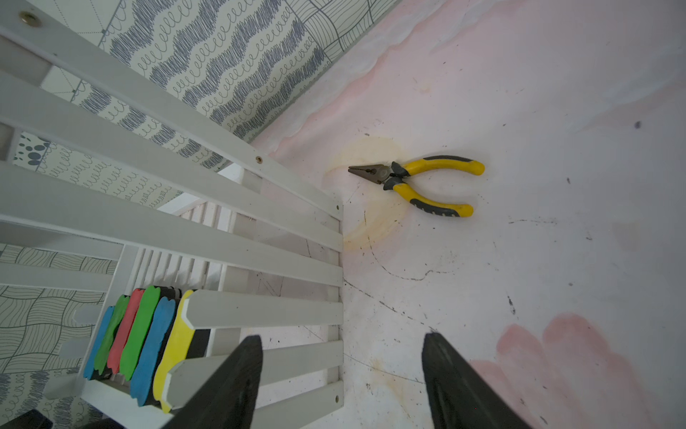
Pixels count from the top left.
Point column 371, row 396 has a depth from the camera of 23.0 centimeters.
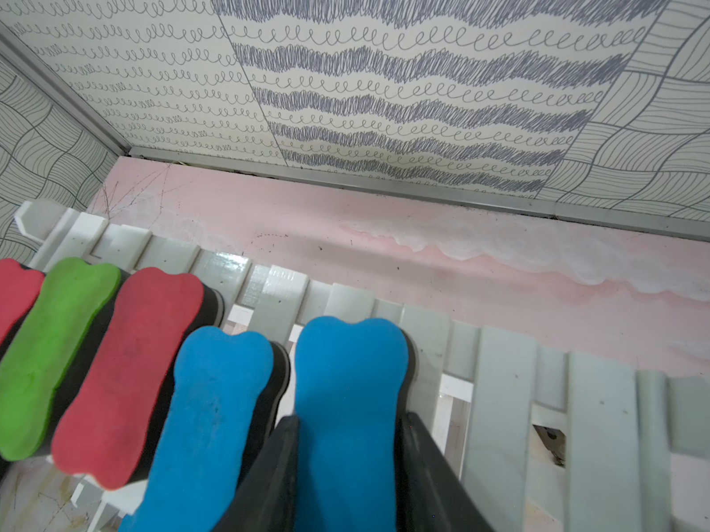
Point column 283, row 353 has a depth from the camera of 11.3 centimeters.
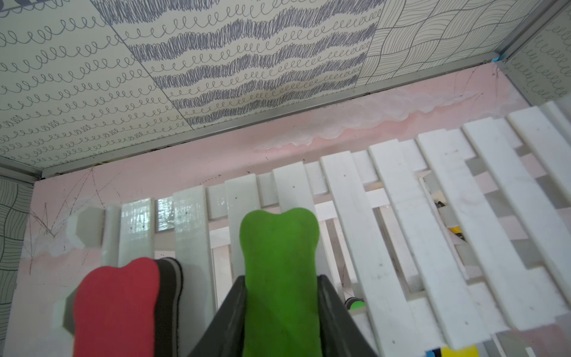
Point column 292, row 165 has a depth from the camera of 12.3 centimeters.
